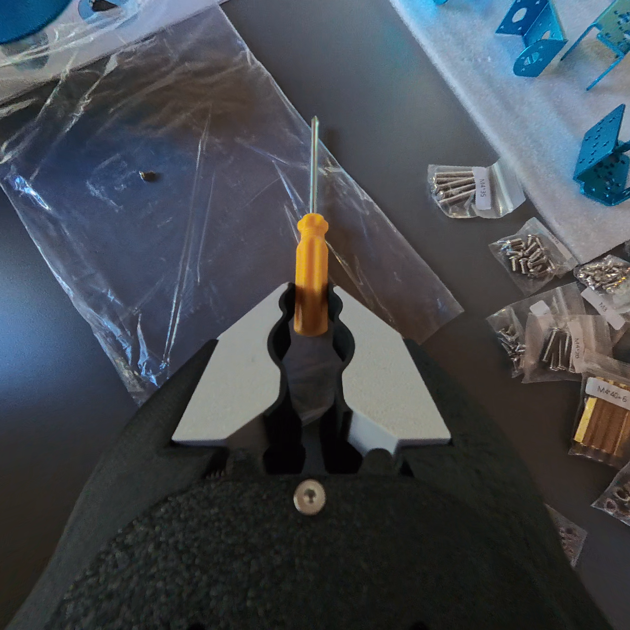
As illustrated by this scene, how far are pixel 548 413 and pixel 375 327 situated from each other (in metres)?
0.131

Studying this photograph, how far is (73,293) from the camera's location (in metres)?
0.141

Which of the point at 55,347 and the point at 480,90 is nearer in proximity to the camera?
the point at 55,347

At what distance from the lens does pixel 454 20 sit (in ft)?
0.685

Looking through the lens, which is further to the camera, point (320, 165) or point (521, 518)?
point (320, 165)

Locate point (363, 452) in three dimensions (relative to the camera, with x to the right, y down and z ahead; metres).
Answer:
(0.013, 0.038, 0.073)

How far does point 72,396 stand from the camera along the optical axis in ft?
0.428

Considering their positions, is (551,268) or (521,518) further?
(551,268)

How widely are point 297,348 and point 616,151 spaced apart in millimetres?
270

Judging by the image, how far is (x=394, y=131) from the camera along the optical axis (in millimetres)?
185

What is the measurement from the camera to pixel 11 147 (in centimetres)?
15.5

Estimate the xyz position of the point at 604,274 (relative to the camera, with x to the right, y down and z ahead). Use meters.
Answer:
(0.184, -0.026, 0.168)

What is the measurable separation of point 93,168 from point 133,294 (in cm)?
8.5

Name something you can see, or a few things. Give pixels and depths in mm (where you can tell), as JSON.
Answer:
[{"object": "crumpled clear plastic bag", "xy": [163, 191]}, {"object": "white foam sheet", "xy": [494, 102], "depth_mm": 194}, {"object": "dark grey table", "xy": [358, 85], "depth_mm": 191}, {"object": "small screwdriver", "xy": [311, 272], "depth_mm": 141}]

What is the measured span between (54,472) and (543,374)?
10.17 inches

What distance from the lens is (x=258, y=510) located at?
0.157 ft

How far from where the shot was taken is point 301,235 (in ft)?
0.497

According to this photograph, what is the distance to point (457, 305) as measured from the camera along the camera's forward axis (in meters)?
0.160
